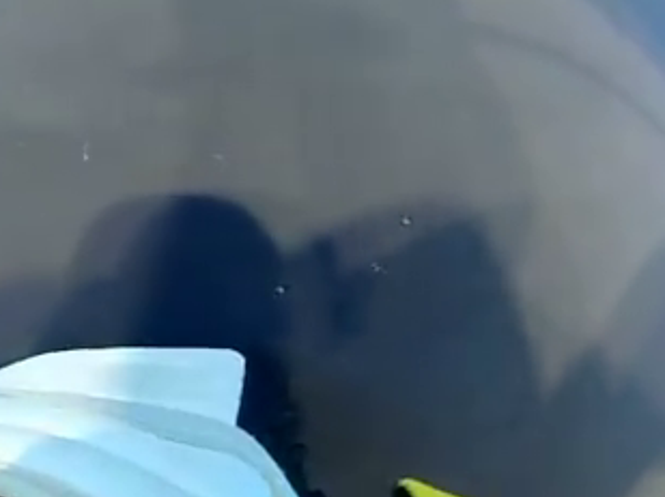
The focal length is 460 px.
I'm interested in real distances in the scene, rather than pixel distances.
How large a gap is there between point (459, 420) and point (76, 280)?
14.5 centimetres

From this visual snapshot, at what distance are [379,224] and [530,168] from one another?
0.239 feet

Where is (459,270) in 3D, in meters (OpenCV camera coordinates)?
(0.046, 0.007, 0.162)

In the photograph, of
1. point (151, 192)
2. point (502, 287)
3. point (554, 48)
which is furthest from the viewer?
point (554, 48)

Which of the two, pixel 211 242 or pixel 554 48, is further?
pixel 554 48

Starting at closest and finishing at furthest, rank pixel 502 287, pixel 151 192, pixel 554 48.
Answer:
pixel 151 192
pixel 502 287
pixel 554 48

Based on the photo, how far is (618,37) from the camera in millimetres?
204

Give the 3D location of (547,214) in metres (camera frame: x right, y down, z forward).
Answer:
(0.089, -0.016, 0.174)

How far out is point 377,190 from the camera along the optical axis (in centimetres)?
15.9

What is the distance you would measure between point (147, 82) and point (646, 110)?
0.805ft

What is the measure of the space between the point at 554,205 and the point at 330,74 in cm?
10.4

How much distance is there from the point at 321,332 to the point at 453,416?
0.059 m

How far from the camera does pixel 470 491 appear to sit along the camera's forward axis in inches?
6.06

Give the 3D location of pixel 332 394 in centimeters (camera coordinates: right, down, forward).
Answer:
(0.0, 4.9, 14.7)

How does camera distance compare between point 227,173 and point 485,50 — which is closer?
point 227,173

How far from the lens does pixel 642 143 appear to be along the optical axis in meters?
0.196

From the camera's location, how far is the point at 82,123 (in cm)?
14.0

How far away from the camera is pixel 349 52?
16.4 cm

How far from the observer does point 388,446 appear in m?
0.149

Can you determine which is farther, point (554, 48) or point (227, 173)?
point (554, 48)

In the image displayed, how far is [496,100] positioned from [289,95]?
8.5 cm

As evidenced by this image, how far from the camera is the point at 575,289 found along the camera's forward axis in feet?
0.570

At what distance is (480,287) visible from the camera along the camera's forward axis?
0.163 meters
